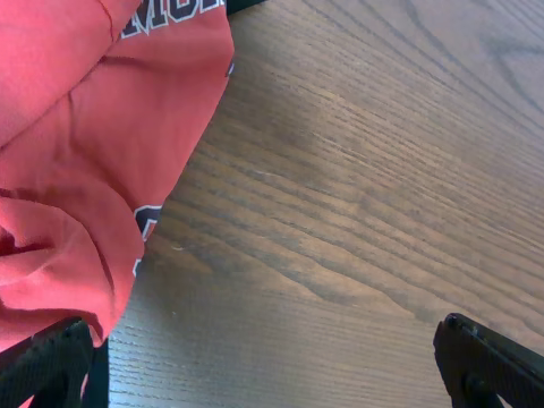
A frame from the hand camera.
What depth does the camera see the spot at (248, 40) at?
Somewhere near 9.5 in.
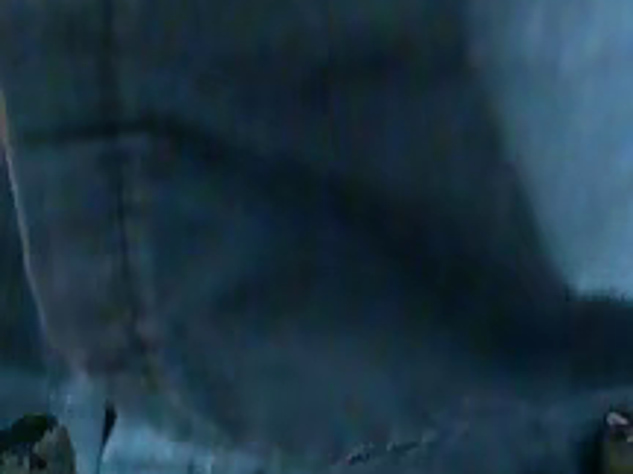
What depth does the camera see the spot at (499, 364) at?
Somewhere near 4.5 in.
